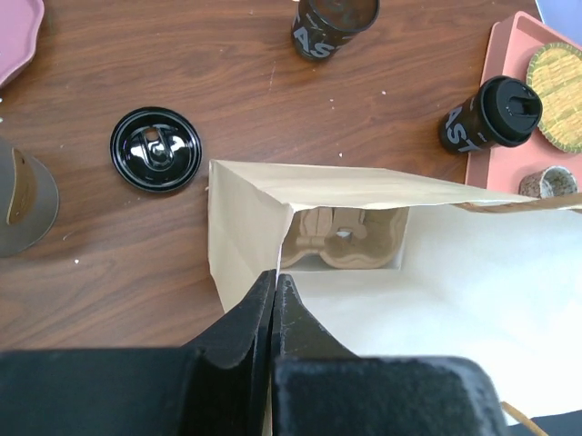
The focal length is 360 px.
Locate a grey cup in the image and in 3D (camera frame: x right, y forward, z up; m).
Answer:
(18, 195), at (-0.206, 0.260, 0.019)

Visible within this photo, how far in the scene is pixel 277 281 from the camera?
130 mm

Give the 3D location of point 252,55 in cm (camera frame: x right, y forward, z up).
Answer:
(-5.5, 43.4, 20.3)

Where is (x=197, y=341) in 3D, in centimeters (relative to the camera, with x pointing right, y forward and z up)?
(-2.2, 7.9, -2.7)

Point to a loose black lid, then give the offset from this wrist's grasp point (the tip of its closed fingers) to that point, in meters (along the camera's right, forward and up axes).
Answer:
[156, 150], offset (-0.141, 0.228, 0.100)

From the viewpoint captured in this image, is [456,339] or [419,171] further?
[419,171]

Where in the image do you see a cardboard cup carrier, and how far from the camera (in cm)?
(344, 238), 40.5 cm

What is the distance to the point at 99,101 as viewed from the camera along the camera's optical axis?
373mm

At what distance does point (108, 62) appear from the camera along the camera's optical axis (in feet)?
1.246

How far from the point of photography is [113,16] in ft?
1.267

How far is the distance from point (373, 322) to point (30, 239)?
0.316 metres

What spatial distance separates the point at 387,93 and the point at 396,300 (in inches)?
12.12

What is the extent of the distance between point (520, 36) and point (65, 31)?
642 mm

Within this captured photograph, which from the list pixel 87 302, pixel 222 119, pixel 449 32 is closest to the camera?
pixel 87 302

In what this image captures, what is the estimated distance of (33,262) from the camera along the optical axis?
338 mm

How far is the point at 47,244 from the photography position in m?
0.344

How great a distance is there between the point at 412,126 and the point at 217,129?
27.2 centimetres

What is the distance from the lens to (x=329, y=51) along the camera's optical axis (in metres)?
0.420

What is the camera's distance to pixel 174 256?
38.1 cm

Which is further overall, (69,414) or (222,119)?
(222,119)
